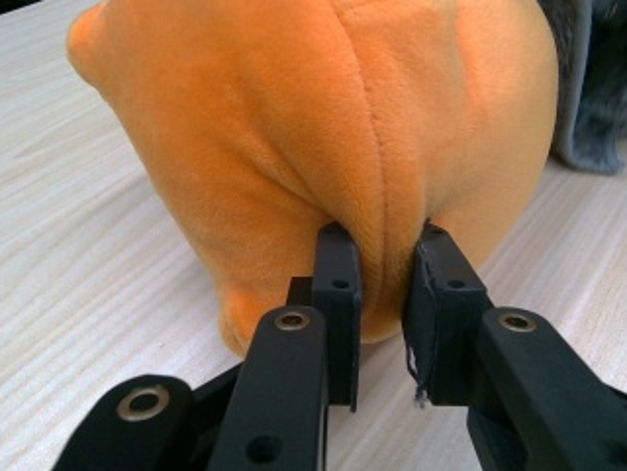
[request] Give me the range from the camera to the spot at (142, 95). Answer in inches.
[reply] approx. 3.9 inches
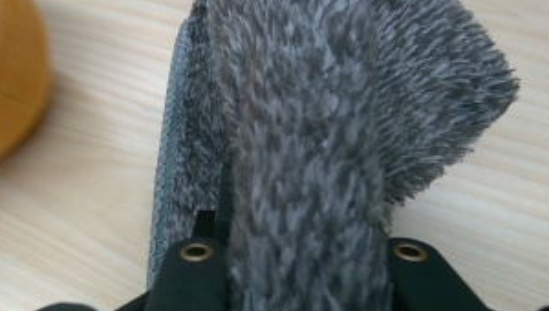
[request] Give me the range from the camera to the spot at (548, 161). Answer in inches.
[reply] approx. 7.5 inches
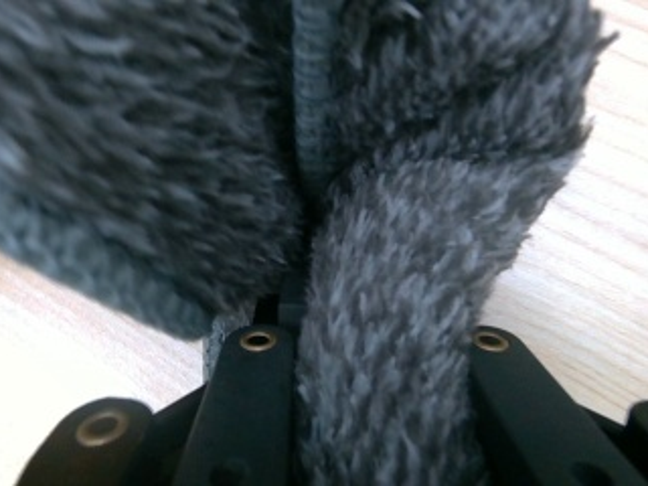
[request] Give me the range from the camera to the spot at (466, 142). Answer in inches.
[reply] approx. 2.9 inches
